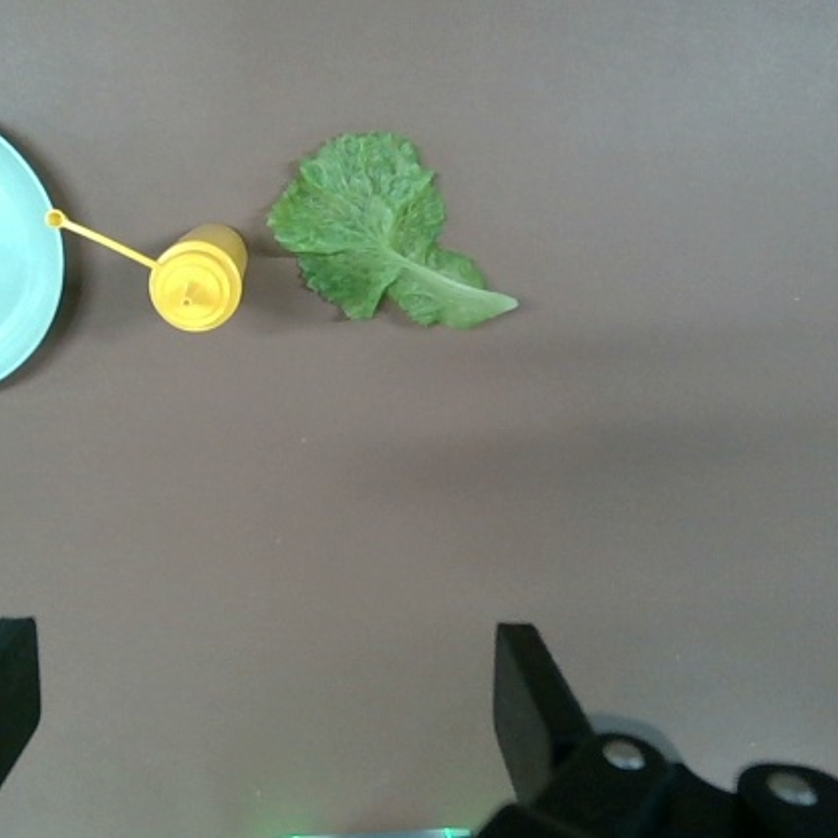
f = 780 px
For the fingertips to be even with the green lettuce leaf seen at (363, 212), the arm must advance 374 millimeters.
In the end effector frame, the vertical misalignment between the approach axis and the green lettuce leaf seen at (363, 212) is 114 millimeters up.
Relative to the jaws, the side-to-side position of the green lettuce leaf seen at (363, 212) is 40 millimeters right.
